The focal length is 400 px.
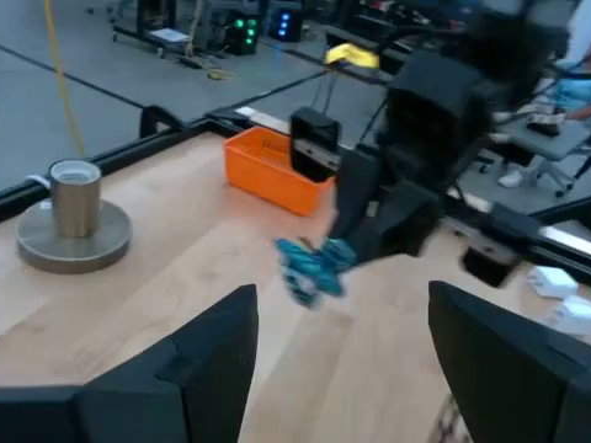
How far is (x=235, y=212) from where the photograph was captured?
19.91 inches

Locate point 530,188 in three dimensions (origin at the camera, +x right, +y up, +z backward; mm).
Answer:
(1862, 258, -3109)

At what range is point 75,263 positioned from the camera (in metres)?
0.352

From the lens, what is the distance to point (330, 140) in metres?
0.285

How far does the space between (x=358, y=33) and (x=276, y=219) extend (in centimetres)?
93.6

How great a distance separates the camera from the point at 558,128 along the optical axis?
1.063 metres

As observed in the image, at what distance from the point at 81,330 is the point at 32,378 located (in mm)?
48

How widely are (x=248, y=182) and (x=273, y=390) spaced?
0.984 ft

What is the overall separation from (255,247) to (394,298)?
16.6 centimetres

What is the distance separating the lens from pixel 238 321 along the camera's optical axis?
8.4cm

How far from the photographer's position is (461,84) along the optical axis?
224mm

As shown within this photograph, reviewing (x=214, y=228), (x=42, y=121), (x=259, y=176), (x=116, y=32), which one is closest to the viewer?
(x=214, y=228)

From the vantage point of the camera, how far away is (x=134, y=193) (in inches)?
19.10

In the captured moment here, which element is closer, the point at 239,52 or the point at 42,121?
the point at 42,121

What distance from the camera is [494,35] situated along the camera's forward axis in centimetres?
24.2

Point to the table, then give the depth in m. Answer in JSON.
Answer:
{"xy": [399, 326], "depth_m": 0.405}

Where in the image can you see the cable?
[313,267]

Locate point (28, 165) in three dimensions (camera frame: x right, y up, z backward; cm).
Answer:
(-130.0, 27.3, -195.8)

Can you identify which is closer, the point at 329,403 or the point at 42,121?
the point at 329,403
